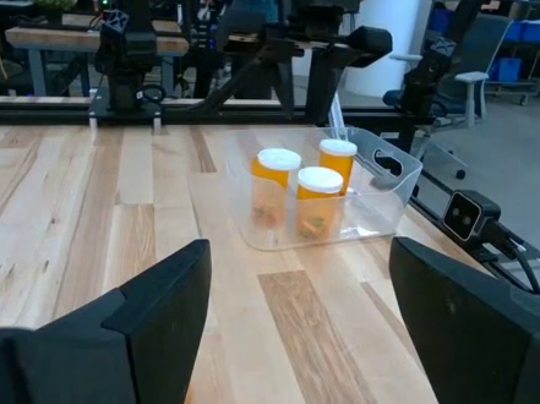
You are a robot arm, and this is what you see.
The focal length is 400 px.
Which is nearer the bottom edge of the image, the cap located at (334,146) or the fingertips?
The fingertips are nearer the bottom of the image than the cap located at (334,146).
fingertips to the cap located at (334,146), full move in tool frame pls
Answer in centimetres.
It's 6.1 centimetres to the right, 5.1 centimetres down and 33.1 centimetres forward in the gripper's frame.
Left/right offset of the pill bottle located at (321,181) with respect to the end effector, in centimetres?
It's 4.1 centimetres to the right.
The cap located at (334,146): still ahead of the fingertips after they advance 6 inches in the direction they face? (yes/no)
yes
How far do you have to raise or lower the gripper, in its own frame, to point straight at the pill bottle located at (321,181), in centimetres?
Move the gripper 7.4 centimetres down.
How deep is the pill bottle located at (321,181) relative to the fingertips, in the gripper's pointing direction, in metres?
I'd say 0.277 metres.
